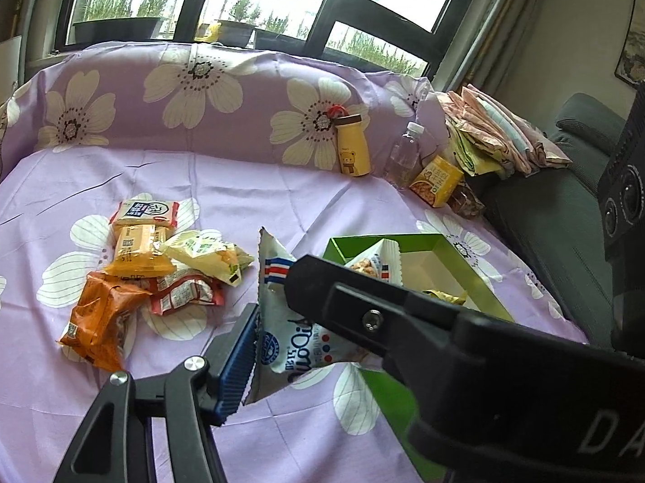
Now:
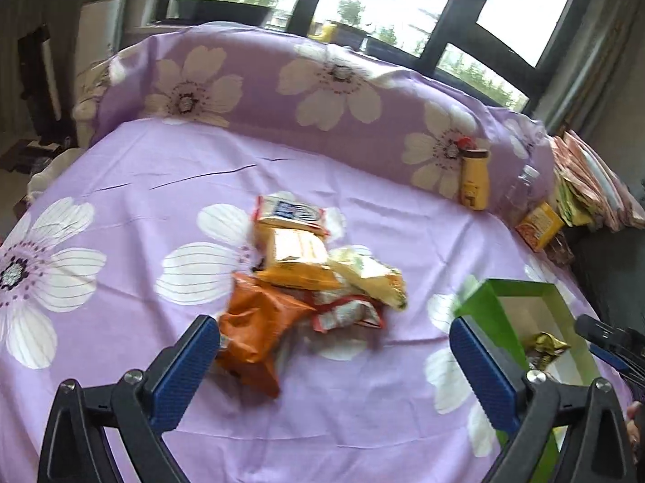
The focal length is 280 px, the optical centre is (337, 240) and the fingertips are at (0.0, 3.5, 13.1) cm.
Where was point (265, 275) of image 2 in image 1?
[111, 269]
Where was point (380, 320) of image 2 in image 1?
[215, 296]
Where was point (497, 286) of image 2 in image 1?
[346, 243]
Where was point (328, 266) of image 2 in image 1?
[161, 252]
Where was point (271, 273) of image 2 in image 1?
[115, 267]
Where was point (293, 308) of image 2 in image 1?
[126, 294]
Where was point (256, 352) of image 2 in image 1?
[96, 335]
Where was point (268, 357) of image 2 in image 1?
[106, 340]
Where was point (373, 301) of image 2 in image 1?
[208, 279]
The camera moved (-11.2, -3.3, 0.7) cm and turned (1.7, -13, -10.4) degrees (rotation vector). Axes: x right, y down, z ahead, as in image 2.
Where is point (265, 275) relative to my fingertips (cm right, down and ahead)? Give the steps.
Match in image 1: (111, 269)
Lens distortion: too large to triangulate
Depth by eye ≈ 24.9 cm
Right of the camera ≈ -6.6 cm
Down from the camera ≈ 3.2 cm
From the fingertips = (right, down, depth) - fingertips = (-6.6, 3.2, 24.9) - (0.0, 3.5, 13.1) = (-6.6, -0.3, 11.8) cm
Between the fingers? no
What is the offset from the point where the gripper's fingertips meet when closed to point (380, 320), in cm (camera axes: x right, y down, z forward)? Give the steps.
Match in image 1: (215, 296)
Lens distortion: too large to triangulate
Depth by eye ≈ 26.9 cm
Right of the camera ≈ 4.3 cm
Down from the camera ≈ 8.0 cm
From the fingertips = (right, down, depth) - fingertips = (4.3, 8.0, 26.9) - (0.0, 3.5, 13.1) = (4.3, 4.5, 13.8) cm
Between the fingers? no
